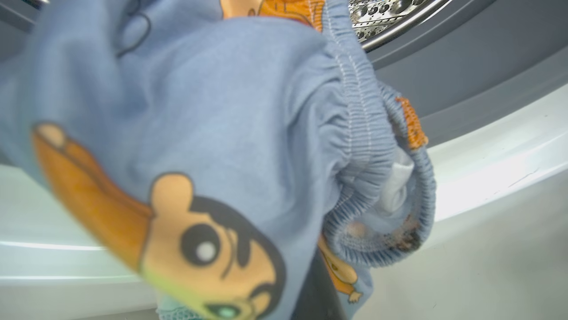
**Depth estimate for the point at column 465, row 272, please. Use a full sentence.**
From where the picture was taken, the point at column 465, row 272 is about 42.1 centimeters away.

**What's the distance to the point at column 454, row 305 from the camera position? Use a full sentence.**
In this image, the depth of the point at column 454, row 305 is roughly 37.0 centimeters.

**Find the depth of the point at column 406, row 299. Use a full sentence.**
The point at column 406, row 299 is at a depth of 36.1 centimeters.

**At what distance from the camera does the point at column 414, row 290 appear? Use a full sentence.**
The distance from the camera to the point at column 414, row 290 is 37.4 centimeters.

**What is the direct line distance between the point at column 406, row 299 and the point at column 414, row 290? Use a full sentence.**
As the crow flies, the point at column 406, row 299 to the point at column 414, row 290 is 2.7 centimeters.

**Are the camera and the point at column 459, row 290 less than 20 centimeters apart?**
No.

**Please give distance of the point at column 484, row 266 from the point at column 476, row 291. Use a full sentence.**
The estimated distance from the point at column 476, row 291 to the point at column 484, row 266 is 7.6 centimeters.

